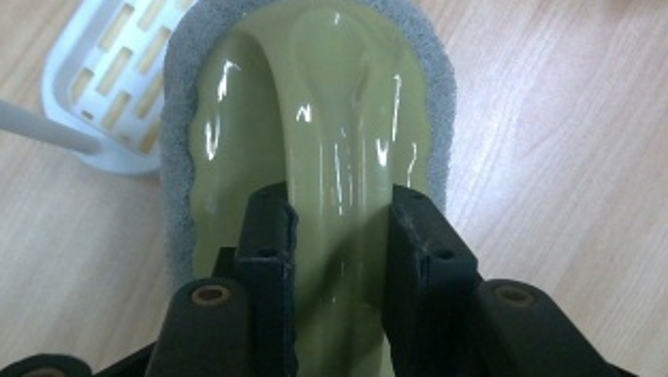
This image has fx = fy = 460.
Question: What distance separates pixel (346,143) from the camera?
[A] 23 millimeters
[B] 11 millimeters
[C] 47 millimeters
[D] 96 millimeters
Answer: D

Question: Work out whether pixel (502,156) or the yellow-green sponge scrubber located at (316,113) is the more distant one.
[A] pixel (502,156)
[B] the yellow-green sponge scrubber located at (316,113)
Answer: A

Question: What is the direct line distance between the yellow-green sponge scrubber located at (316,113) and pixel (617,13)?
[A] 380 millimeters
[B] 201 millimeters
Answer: B

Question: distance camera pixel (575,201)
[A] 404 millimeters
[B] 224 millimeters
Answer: B

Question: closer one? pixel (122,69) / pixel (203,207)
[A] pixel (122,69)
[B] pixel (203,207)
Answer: B

